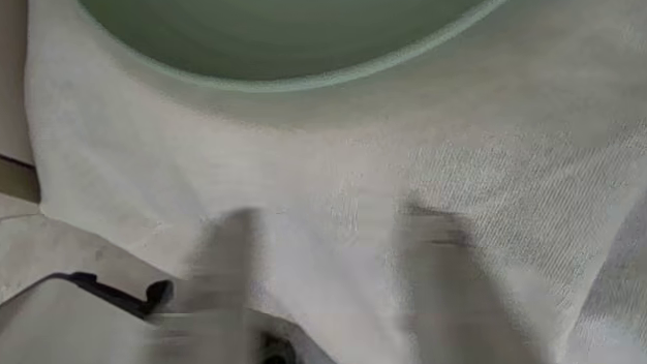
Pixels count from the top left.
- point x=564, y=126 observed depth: 17.8 cm
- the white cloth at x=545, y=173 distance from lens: 18.1 cm
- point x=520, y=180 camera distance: 18.3 cm
